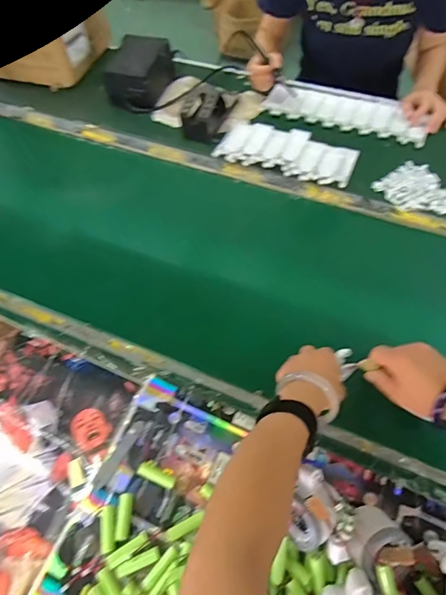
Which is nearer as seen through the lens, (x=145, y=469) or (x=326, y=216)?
(x=145, y=469)

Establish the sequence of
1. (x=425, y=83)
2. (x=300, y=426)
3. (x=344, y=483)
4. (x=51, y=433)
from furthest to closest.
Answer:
1. (x=425, y=83)
2. (x=51, y=433)
3. (x=344, y=483)
4. (x=300, y=426)

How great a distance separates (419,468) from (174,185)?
2.152 feet

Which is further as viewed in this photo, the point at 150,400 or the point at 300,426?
the point at 150,400

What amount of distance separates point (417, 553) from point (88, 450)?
1.312 ft

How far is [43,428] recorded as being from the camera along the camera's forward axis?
0.562m

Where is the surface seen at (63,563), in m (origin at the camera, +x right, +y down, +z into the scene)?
(-0.189, 0.314, 0.476)

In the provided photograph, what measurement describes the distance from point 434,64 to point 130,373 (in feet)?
3.621

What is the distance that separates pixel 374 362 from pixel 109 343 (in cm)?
38.3

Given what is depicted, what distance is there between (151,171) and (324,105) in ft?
1.388

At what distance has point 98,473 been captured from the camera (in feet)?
1.701

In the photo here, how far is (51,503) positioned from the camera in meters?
0.512

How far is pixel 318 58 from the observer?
105.8 centimetres

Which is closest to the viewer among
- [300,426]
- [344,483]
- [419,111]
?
[300,426]

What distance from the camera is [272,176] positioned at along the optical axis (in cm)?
81.5

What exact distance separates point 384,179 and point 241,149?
11.60 inches

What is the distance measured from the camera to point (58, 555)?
479 mm

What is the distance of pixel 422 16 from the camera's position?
0.927 metres

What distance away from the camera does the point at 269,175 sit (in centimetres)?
81.6

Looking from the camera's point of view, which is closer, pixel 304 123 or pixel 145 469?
pixel 145 469

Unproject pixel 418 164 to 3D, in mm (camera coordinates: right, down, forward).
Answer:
(396, -270, 817)

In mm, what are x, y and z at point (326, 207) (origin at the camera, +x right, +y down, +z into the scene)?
(201, -173, 777)

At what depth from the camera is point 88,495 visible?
50.7cm
